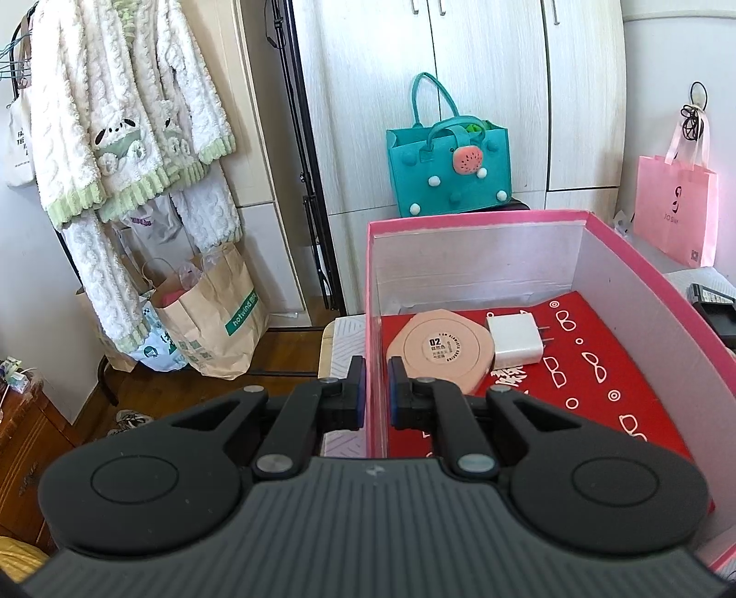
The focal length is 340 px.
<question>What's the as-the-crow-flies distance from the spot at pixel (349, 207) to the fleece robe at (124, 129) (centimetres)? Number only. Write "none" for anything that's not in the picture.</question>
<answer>64.9</answer>
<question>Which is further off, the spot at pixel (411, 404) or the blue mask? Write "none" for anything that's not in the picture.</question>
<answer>none</answer>
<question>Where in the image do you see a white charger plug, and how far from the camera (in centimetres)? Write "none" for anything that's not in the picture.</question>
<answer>(513, 343), 24.7 cm</answer>
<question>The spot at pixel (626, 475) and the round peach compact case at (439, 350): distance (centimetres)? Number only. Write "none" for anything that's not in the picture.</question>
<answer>19.8</answer>
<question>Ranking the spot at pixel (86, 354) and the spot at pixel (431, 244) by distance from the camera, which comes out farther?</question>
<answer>spot at pixel (86, 354)</answer>
